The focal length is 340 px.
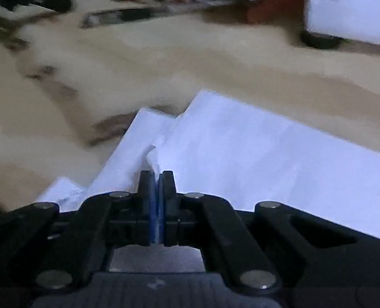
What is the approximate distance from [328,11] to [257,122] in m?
0.116

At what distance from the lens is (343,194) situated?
6.68 inches

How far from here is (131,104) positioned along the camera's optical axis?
0.229 m

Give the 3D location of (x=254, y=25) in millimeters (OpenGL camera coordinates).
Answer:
(56, 108, -278)

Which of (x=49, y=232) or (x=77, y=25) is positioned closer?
(x=49, y=232)

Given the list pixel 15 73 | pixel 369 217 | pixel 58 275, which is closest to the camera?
pixel 58 275

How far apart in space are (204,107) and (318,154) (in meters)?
0.076

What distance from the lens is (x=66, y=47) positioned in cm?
27.7

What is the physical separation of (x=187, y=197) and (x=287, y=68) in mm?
168

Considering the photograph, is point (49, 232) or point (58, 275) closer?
point (58, 275)

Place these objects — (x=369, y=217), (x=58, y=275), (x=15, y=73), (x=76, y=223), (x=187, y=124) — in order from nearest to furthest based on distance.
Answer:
(x=58, y=275) < (x=76, y=223) < (x=369, y=217) < (x=187, y=124) < (x=15, y=73)

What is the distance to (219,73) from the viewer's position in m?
0.241

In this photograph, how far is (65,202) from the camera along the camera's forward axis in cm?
18.4

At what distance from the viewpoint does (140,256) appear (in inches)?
5.98

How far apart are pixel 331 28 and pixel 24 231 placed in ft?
0.811

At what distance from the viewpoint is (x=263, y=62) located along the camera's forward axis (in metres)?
0.247

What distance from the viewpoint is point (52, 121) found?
0.734ft

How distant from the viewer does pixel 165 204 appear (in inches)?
4.28

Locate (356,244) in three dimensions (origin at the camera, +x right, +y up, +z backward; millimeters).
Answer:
(37, -21, -70)

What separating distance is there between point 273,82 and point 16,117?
185 millimetres

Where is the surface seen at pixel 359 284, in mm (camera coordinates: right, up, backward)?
(32, -26, -57)

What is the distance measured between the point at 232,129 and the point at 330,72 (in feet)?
0.311
